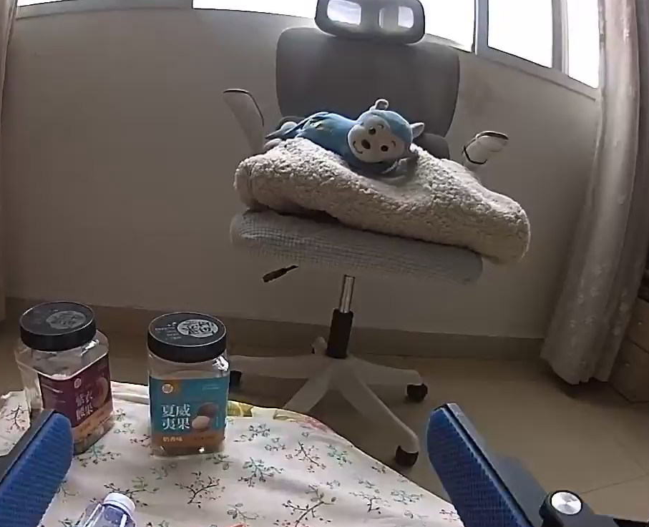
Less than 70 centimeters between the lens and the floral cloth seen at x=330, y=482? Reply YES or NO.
YES
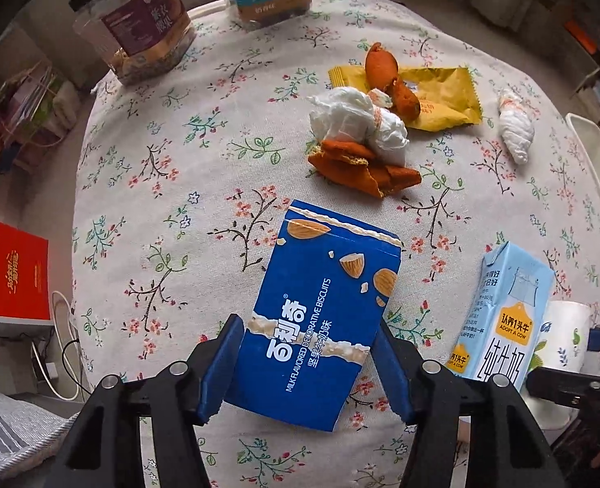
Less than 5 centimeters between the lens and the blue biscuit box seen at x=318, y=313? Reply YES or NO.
NO
